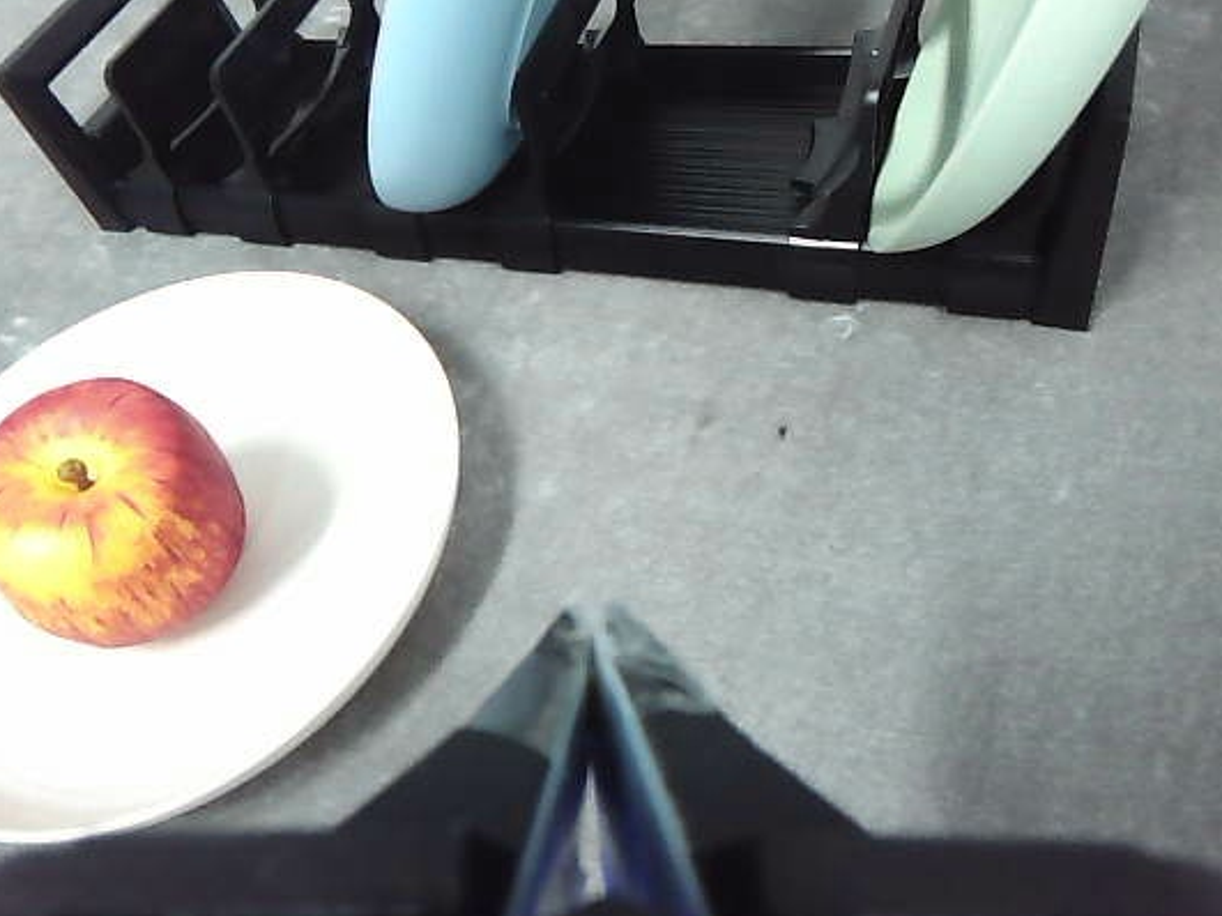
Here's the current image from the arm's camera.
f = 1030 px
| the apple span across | 8 centimetres |
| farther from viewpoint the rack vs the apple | the rack |
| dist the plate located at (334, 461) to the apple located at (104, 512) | 9 centimetres |
